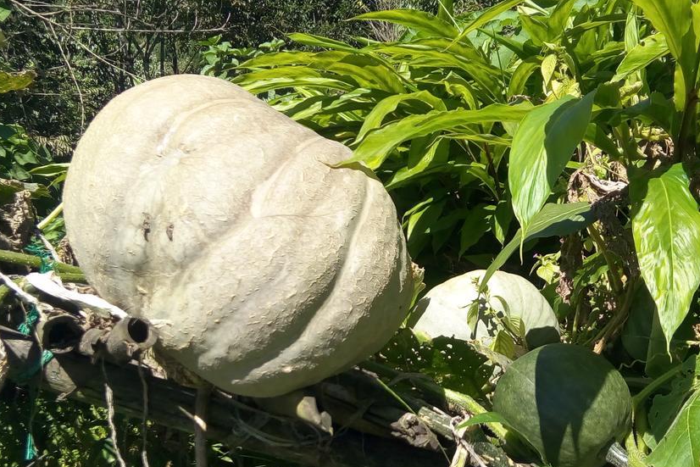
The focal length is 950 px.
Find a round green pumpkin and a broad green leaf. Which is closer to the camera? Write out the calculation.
Round green pumpkin: at (565, 406), depth ~ 98.5 cm
Broad green leaf: at (670, 246), depth ~ 86.8 cm
Comparison: 86.8 < 98.5
Closer: broad green leaf
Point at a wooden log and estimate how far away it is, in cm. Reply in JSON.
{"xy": [180, 406], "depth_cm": 99.5}
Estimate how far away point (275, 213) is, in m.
0.894
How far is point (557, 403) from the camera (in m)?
0.987
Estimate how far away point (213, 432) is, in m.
1.000
